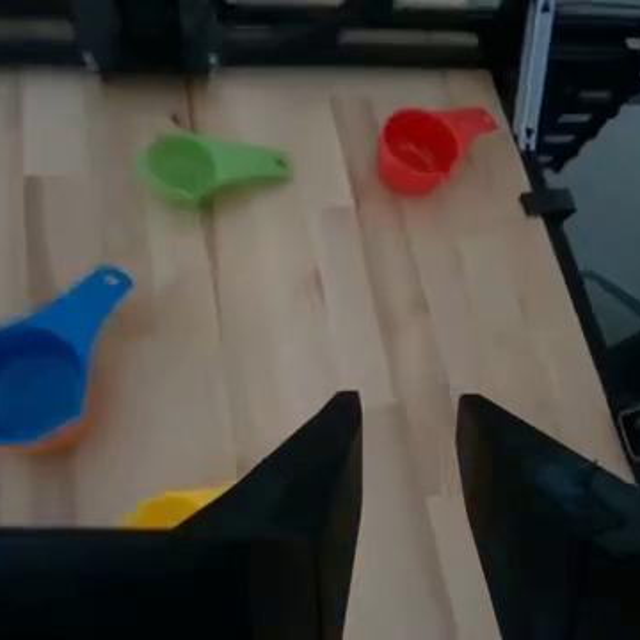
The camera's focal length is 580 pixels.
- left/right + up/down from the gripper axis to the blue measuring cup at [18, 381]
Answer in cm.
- 25.2 centimeters to the left, then 11.5 centimeters down
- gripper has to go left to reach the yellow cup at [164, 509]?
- yes
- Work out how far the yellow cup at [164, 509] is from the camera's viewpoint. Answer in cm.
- approximately 38.5 centimeters
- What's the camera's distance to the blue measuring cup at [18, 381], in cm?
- approximately 39.4 centimeters
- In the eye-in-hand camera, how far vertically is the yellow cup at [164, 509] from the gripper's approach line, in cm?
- 19.2 centimeters down
